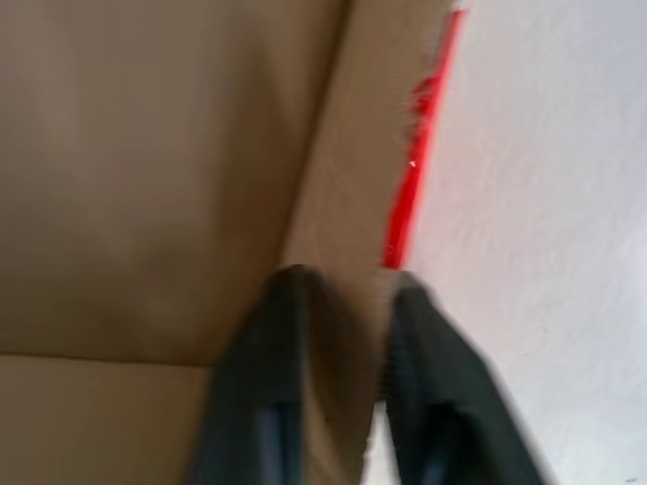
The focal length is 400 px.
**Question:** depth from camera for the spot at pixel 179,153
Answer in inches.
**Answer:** It's about 4.2 in away.

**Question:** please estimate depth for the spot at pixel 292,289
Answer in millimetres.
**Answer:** It's roughly 74 mm from the lens.

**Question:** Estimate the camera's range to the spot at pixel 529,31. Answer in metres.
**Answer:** 0.121 m.

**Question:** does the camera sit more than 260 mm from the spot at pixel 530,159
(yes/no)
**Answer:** No

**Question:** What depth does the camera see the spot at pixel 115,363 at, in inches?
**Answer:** 4.2 in.

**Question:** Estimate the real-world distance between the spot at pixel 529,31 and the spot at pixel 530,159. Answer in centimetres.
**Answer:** roughly 3.9 cm

